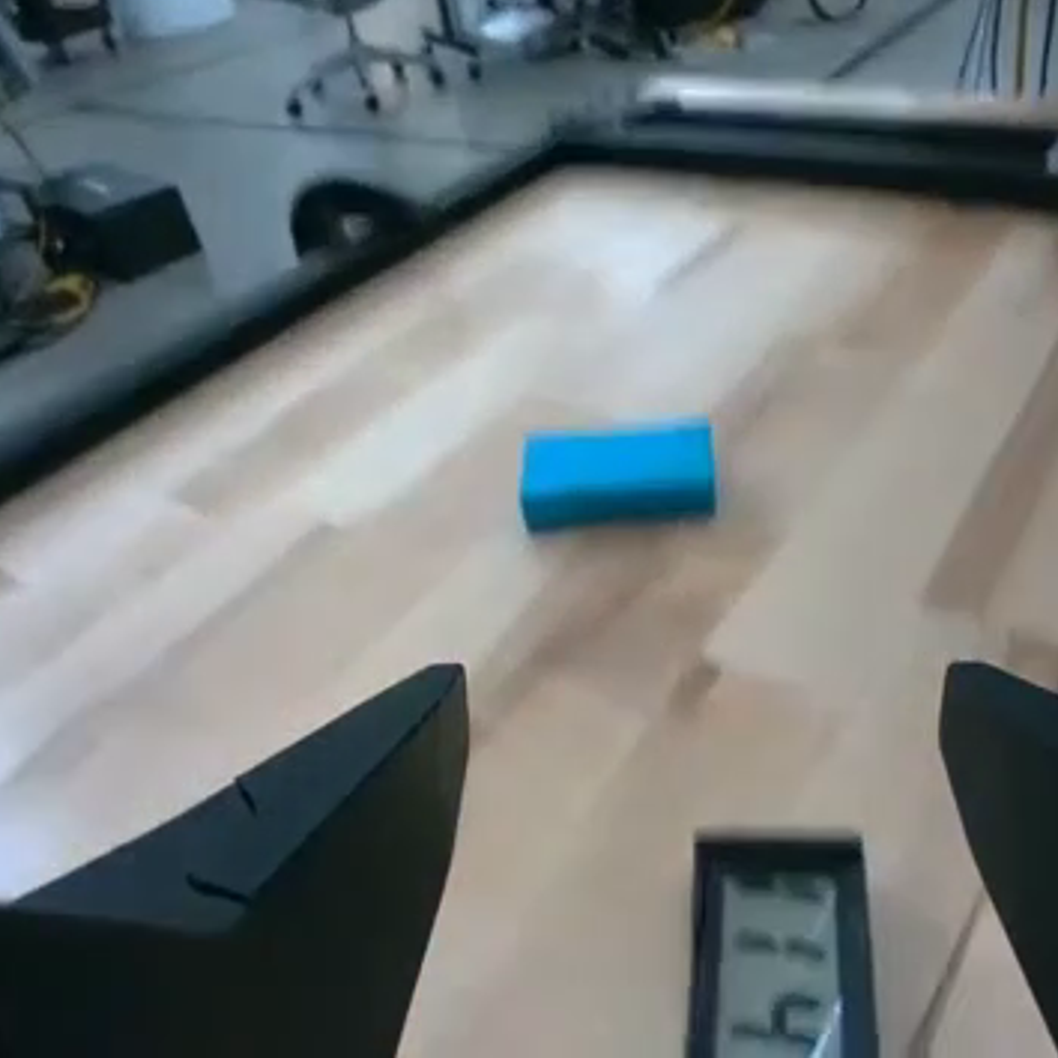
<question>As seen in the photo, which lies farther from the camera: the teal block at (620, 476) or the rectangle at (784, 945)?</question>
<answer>the teal block</answer>
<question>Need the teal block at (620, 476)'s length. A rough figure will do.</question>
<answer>~6 centimeters</answer>
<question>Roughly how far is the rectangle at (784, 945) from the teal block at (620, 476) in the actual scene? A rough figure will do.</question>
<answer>~16 centimeters</answer>
